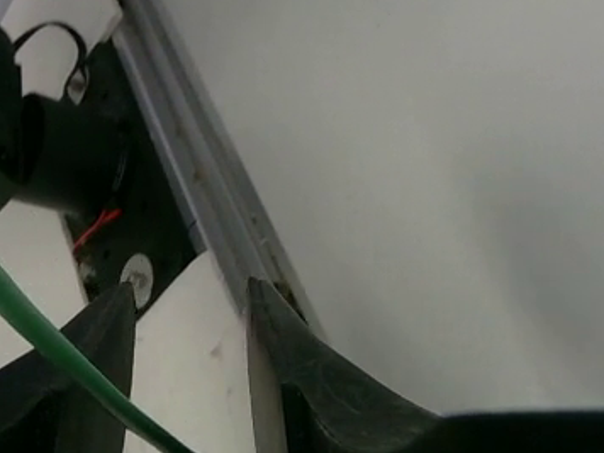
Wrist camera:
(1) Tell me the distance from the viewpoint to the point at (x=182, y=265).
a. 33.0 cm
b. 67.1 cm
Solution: a. 33.0 cm
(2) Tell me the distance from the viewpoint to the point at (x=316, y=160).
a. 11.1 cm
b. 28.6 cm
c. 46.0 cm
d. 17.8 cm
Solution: b. 28.6 cm
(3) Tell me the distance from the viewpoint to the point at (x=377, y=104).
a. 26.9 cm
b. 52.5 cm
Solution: a. 26.9 cm
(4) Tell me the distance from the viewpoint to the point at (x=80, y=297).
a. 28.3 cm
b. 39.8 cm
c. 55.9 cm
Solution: b. 39.8 cm
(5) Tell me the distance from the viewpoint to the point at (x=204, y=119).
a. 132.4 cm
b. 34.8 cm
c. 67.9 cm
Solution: b. 34.8 cm
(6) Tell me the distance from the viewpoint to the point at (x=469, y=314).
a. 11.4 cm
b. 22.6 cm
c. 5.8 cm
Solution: b. 22.6 cm
